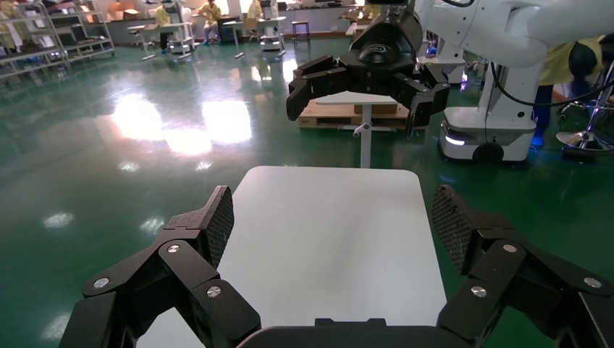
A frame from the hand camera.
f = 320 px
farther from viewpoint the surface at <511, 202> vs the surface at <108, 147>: the surface at <108, 147>
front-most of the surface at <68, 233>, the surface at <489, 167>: the surface at <68, 233>
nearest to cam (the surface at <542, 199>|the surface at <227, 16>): the surface at <542, 199>
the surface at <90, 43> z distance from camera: 5.69m
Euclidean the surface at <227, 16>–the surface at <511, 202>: 5.62m
